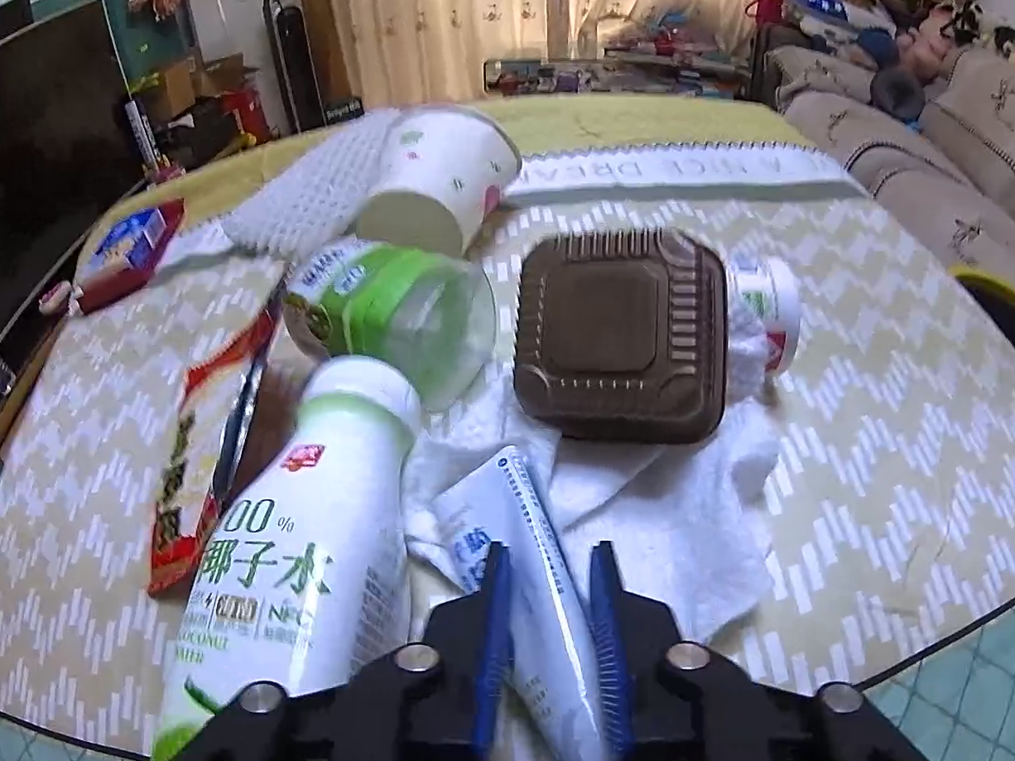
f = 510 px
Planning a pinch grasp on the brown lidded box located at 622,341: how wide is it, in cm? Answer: 6.6 centimetres
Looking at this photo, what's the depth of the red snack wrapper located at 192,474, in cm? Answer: 14.9 centimetres
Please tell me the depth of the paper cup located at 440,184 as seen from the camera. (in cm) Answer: 20.2 centimetres
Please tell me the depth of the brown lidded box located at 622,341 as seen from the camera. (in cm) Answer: 15.0 centimetres
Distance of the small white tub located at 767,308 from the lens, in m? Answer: 0.161 metres
